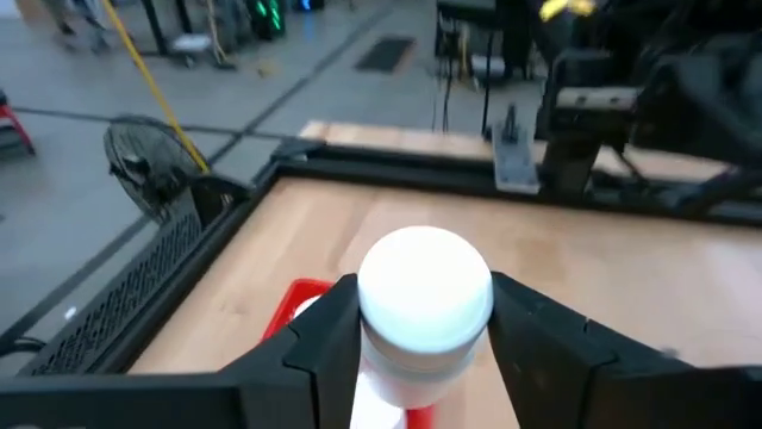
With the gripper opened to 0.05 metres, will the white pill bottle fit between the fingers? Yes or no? yes
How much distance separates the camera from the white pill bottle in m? 0.092 metres
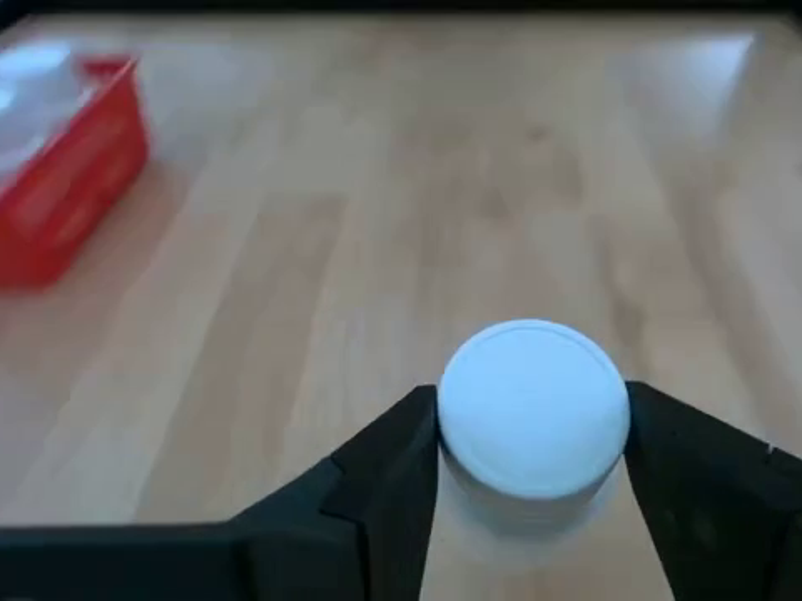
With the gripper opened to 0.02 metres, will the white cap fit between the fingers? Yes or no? no
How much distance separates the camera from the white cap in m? 0.092 metres
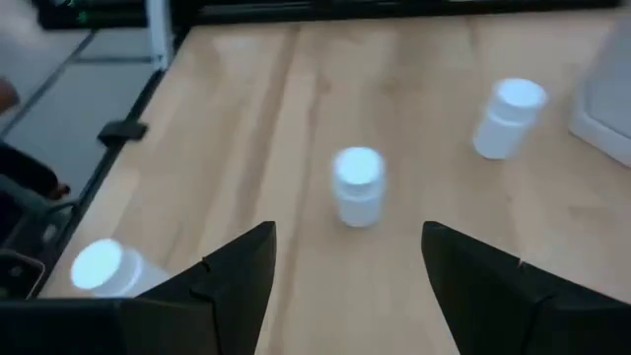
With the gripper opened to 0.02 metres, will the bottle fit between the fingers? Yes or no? no
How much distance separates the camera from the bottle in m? 0.237 metres
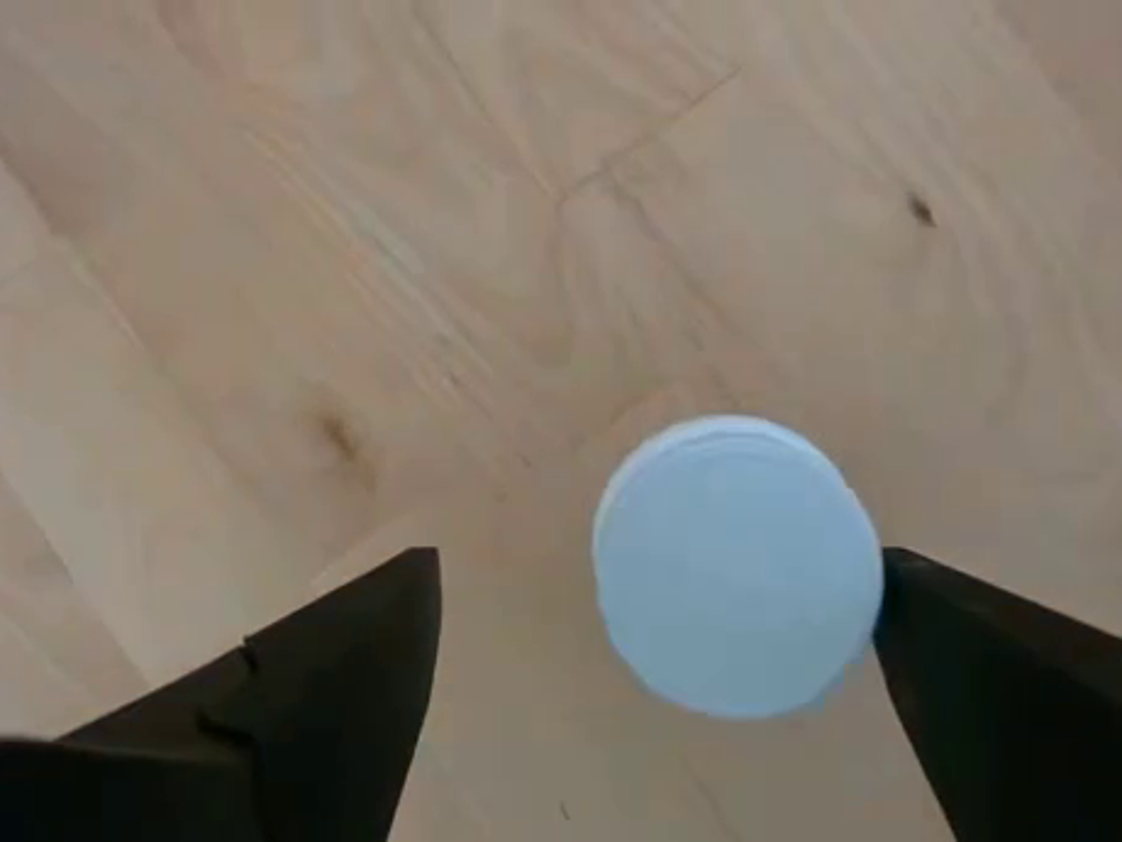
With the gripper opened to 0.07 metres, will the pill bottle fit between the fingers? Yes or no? yes
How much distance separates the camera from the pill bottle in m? 0.097 metres
